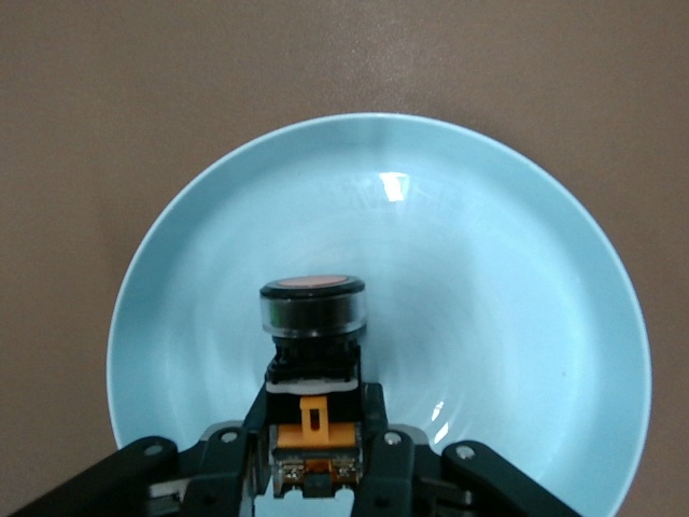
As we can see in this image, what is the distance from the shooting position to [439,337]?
0.513 feet

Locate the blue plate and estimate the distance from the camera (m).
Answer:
[507,279], 0.151 m

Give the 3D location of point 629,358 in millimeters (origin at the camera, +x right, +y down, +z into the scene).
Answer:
(95, 32, 139)

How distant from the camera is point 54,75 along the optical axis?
15.8 centimetres

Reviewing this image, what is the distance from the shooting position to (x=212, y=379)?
0.16 meters

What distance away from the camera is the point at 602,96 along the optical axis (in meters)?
0.15

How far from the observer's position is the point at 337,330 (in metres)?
0.13

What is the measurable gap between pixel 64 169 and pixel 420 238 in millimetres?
140

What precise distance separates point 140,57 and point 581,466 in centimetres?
22.2

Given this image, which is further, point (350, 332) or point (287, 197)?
point (287, 197)

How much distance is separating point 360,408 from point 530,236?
0.08 metres

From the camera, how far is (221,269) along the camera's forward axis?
0.518ft

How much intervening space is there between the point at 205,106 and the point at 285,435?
0.12 m

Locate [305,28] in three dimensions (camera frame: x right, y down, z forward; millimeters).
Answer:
(-16, -86, 152)

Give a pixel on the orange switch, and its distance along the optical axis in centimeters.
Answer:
(312, 322), 12.4 centimeters

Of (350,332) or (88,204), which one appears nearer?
(350,332)

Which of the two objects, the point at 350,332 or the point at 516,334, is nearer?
the point at 350,332

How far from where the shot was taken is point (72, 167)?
161 mm

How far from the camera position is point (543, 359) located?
15.3 centimetres
